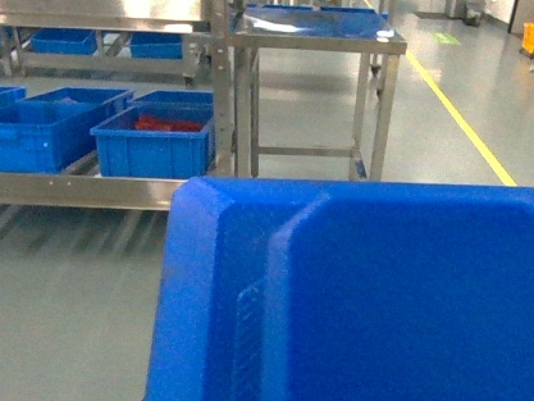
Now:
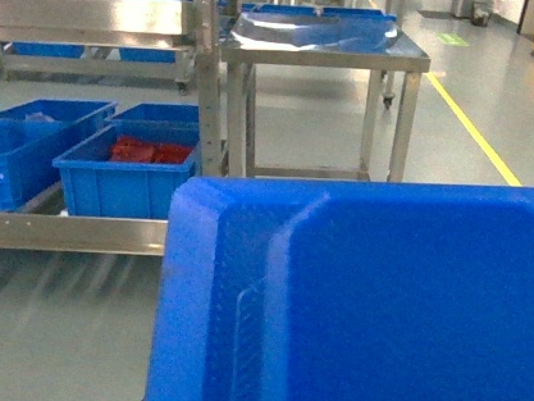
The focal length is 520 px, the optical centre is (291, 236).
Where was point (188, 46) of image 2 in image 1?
[204, 33]
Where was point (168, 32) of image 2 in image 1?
[189, 19]
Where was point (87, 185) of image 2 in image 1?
[119, 150]
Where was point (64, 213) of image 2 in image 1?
[98, 175]
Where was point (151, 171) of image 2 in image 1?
[173, 137]
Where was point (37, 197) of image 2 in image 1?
[75, 164]
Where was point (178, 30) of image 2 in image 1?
[197, 17]
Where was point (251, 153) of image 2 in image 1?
[255, 136]
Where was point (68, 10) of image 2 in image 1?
[109, 2]
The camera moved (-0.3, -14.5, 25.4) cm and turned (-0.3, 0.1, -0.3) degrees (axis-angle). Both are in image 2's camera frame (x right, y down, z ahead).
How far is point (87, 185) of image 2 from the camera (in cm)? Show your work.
Match in image 1: (119, 150)
Lens distortion: small
With the camera's turn undone = (119, 150) rotated by (0.3, -0.1, 0.3) degrees = (118, 146)
Parallax in y = 146 - 185 = -39 px
Pixels from centre = 146 - 236 = -90 px
Depth = (focal length * move down - pixels from centre * move ahead) / parallax = (520 * (-14.5) - (-90) * 25.4) / (-39) = (-7540 - (-2286)) / (-39) = -5254 / (-39) = 134.7 cm
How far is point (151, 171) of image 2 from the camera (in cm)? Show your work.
Match in image 1: (173, 137)
Lens distortion: small
With the camera's turn undone = (173, 137) rotated by (0.3, -0.1, 0.3) degrees = (172, 134)
Parallax in y = 134 - 171 = -37 px
Pixels from centre = 134 - 236 = -102 px
Depth = (focal length * move down - pixels from centre * move ahead) / parallax = (520 * (-14.5) - (-102) * 25.4) / (-37) = (-7540 - (-2590.8)) / (-37) = -4949.2 / (-37) = 133.8 cm
